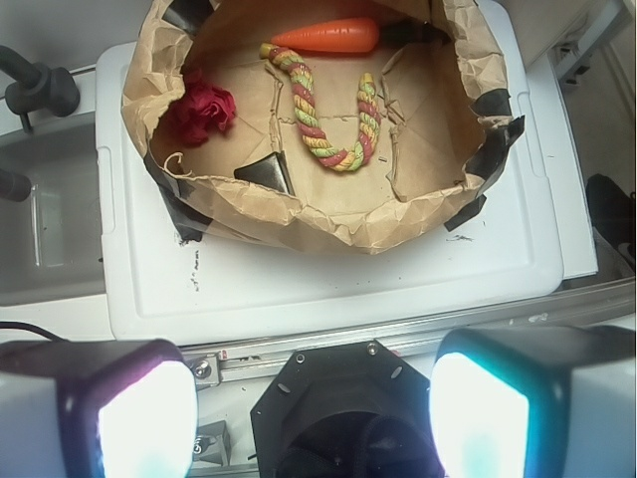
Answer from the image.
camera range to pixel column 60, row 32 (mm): 278
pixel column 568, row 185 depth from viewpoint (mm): 287
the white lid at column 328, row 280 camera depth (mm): 284
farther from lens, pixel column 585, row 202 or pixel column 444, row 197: pixel column 585, row 202
